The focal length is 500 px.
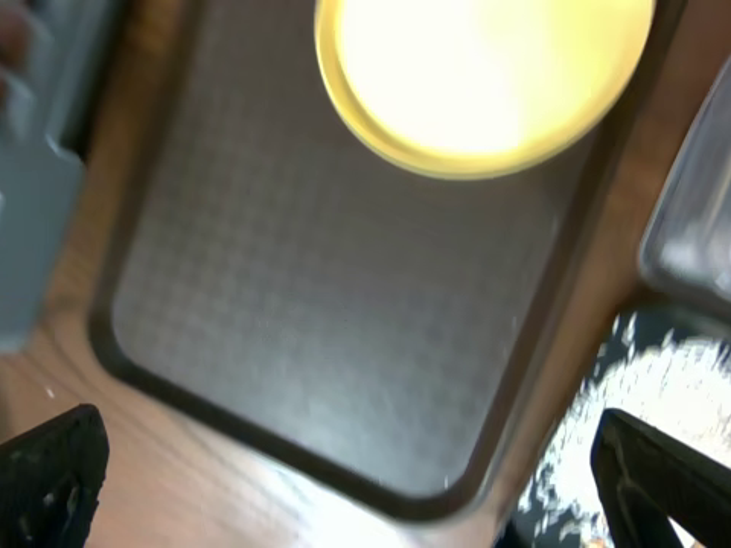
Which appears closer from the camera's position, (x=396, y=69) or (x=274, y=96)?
(x=396, y=69)

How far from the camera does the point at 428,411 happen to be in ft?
1.01

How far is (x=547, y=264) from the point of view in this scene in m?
0.29

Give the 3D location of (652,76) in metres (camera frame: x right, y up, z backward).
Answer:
(0.159, 0.110, -0.279)

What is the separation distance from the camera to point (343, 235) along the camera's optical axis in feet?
1.05

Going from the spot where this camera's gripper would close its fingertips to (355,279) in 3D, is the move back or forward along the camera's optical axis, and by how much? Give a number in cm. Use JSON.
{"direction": "forward", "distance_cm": 22.3}

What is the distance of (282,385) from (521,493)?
0.528 ft

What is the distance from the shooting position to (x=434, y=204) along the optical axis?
30.7 centimetres

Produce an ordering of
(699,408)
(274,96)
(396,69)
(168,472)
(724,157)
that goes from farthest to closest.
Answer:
(168,472)
(274,96)
(396,69)
(699,408)
(724,157)

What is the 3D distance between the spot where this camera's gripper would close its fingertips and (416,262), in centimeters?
22.2

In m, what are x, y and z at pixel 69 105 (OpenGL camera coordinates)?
(-0.211, 0.120, -0.339)

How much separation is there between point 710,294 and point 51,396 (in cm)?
45.5

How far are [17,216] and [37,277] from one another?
0.184 feet

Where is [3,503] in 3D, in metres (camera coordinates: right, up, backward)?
(-0.051, -0.032, -0.067)

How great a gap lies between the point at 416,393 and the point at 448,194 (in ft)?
0.41

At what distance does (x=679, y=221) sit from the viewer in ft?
0.89

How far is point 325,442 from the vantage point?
12.67 inches

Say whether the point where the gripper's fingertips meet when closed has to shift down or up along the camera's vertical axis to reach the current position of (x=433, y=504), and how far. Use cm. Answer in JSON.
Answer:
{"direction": "down", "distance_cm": 10.6}

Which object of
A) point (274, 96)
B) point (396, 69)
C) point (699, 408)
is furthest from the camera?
point (274, 96)

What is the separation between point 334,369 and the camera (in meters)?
0.32

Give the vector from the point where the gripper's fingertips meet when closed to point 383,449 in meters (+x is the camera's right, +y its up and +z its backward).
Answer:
(0.015, -0.077, -0.219)

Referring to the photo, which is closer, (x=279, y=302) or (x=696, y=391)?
(x=696, y=391)

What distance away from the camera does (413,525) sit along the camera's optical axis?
0.30 meters

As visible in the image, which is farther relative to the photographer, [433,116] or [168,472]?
[168,472]

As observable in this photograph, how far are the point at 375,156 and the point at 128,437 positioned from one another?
27.4 cm

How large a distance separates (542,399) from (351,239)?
150mm

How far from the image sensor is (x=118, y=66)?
0.36 metres
